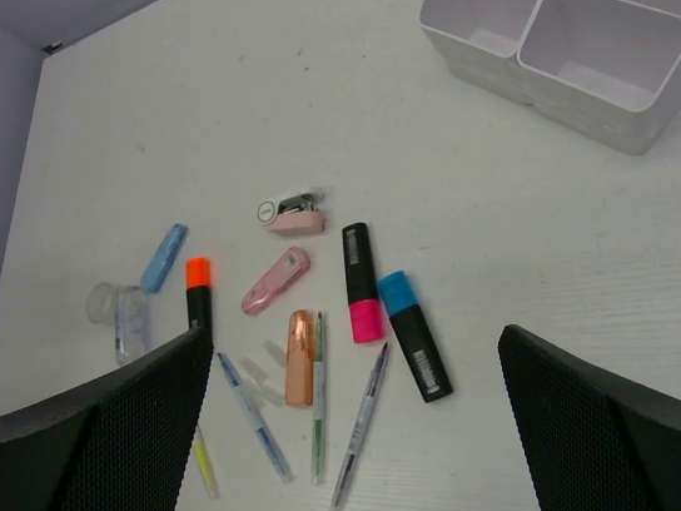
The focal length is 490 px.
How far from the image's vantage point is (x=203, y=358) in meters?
0.14

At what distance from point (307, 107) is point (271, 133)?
5.1cm

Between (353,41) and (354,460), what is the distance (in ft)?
1.32

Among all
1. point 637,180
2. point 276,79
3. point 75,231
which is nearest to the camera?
point 637,180

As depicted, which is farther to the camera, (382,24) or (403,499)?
(382,24)

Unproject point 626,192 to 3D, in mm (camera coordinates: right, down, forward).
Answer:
(203, -45, 341)

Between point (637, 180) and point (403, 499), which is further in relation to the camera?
point (403, 499)

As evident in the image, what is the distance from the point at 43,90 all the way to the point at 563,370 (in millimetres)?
974

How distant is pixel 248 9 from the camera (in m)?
0.61

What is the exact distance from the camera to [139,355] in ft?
1.78

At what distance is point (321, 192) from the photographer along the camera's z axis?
484 millimetres

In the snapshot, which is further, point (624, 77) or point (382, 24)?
point (382, 24)

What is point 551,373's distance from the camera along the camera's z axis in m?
0.11

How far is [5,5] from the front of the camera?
2.663 ft

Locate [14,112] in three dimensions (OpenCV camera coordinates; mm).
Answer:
(-558, -245, 861)

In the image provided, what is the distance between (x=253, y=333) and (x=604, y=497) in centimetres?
42.4

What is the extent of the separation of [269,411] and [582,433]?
39.4cm

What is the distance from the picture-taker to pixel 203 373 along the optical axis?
142mm

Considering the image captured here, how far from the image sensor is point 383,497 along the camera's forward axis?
1.240ft

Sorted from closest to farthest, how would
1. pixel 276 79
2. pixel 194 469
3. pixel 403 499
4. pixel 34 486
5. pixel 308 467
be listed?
pixel 34 486
pixel 403 499
pixel 308 467
pixel 194 469
pixel 276 79

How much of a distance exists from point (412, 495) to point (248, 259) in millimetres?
274

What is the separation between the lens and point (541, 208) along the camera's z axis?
369 millimetres

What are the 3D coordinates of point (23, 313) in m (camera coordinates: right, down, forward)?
(-0.452, 0.083, 0.712)
